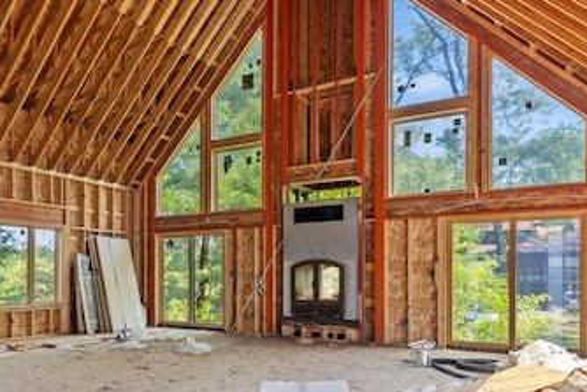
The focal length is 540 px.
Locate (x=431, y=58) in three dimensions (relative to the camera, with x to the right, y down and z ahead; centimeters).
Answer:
(215, -216, 960)

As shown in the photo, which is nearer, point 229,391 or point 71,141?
point 229,391

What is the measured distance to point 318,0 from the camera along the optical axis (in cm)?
1074

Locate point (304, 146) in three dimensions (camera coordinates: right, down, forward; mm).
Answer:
(150, -876, 10463)

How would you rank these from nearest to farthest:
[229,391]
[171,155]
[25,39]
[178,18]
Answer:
[229,391] → [25,39] → [178,18] → [171,155]

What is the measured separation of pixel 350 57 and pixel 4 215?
6.78 metres

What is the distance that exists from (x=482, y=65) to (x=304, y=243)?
154 inches

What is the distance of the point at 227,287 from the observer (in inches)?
427

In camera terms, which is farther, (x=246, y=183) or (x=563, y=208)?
(x=246, y=183)

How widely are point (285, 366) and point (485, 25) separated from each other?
5.85 metres

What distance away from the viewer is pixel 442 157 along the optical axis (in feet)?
30.5

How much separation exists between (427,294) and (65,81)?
7291 millimetres

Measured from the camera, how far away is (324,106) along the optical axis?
10.4m

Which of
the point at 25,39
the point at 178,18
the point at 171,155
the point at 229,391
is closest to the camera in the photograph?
the point at 229,391

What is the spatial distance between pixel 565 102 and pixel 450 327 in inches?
143

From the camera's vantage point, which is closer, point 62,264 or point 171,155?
point 62,264

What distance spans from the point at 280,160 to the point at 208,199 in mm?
1801

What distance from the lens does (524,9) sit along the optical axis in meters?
6.89

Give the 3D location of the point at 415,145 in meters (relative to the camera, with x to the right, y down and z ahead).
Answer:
(1.94, -0.79, 9.54)

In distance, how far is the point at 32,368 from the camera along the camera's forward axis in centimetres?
635

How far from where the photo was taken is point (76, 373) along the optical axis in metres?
6.10

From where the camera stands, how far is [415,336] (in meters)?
8.99

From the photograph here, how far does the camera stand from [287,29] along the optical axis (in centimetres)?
1088
